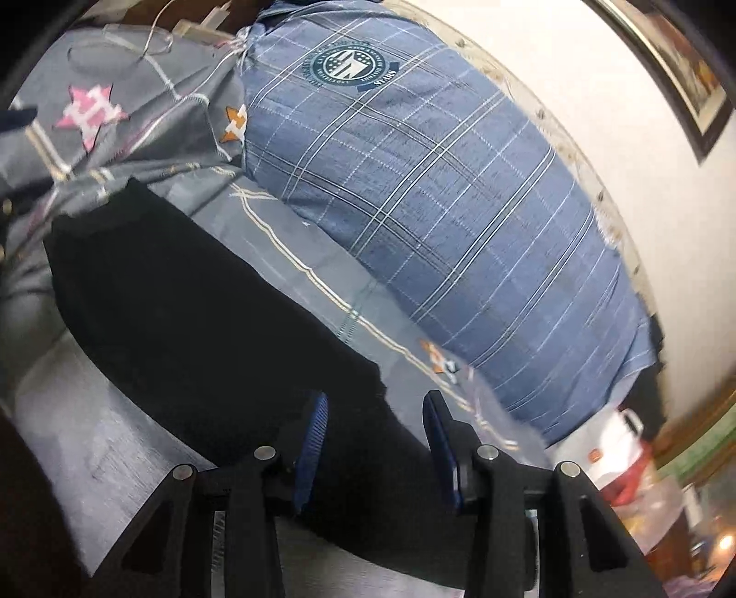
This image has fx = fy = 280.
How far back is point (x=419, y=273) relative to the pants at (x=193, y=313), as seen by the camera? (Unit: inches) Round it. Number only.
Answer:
12
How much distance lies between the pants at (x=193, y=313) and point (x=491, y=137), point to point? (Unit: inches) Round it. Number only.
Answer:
20
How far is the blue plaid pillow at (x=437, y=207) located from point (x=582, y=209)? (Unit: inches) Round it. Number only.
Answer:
13
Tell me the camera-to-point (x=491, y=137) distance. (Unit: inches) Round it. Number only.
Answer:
15
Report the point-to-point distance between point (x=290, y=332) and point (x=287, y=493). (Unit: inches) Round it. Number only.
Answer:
6
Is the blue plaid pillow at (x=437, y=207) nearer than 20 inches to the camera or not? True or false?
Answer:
True
